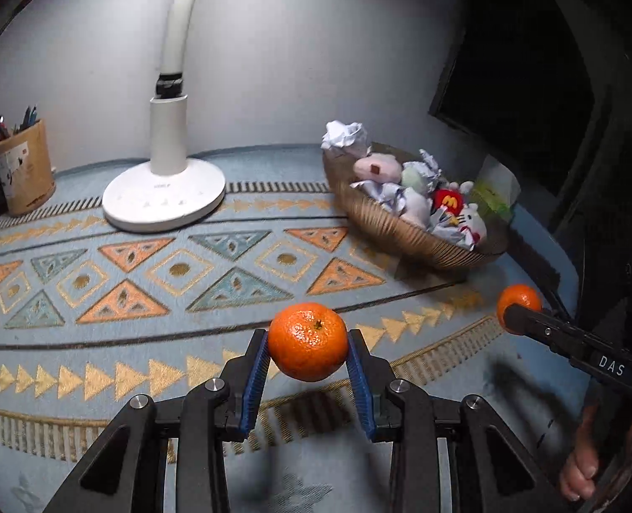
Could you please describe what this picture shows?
A black gripper with blue pads holds an orange citrus fruit above a patterned cloth, with a white stand, a pen holder, a basket of small toys and crumpled material, and a second gripper holding another orange object nearby.

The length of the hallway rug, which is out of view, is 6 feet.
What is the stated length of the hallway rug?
6 feet

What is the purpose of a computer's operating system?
An operating system manages a computer's hardware and allows other programs to run.

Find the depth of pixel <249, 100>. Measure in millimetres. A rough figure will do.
318

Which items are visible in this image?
Orange fruit, grippers, basket, small toys, white stand, pen holder, patterned cloth, hand

